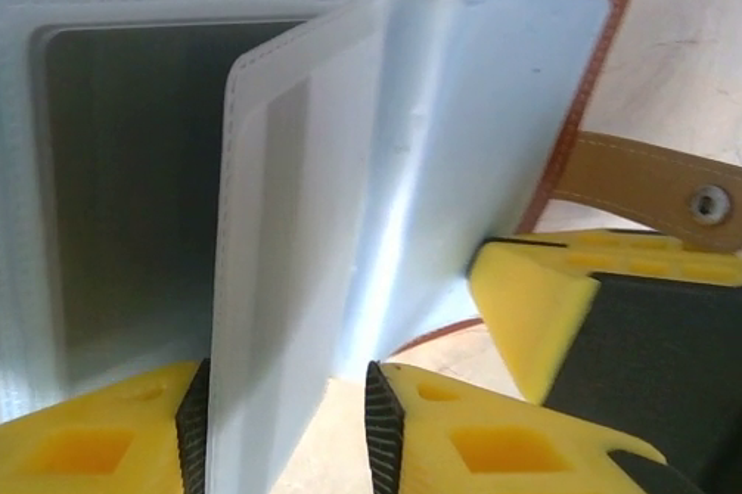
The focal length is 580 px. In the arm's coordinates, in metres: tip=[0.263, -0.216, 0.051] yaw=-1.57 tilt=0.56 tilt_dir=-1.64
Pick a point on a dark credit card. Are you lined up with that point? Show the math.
Dark credit card: pixel (126, 201)
Spot straight below the gripper: (264, 358)
Offset right in the image ~ -0.013 m
Offset up in the image ~ 0.025 m
Image right, in the arm's axes = (cos(yaw), sin(yaw)) = (cos(-1.57), sin(-1.57)) = (0.001, -1.000)
Image up, in the arm's axes = (-sin(yaw), cos(yaw)) = (1.000, 0.001)
Move = offset right * image right + offset up * image up = -0.013 * (0.001, -1.000) + 0.025 * (1.000, 0.001) = (0.025, 0.013) m
New position = tip + move = (0.263, -0.216) + (0.025, 0.013) = (0.288, -0.203) m
Distance to move = sqrt(0.025**2 + 0.013**2) = 0.028 m
Lined up (within 0.02 m)? 0.028 >= 0.02, so no
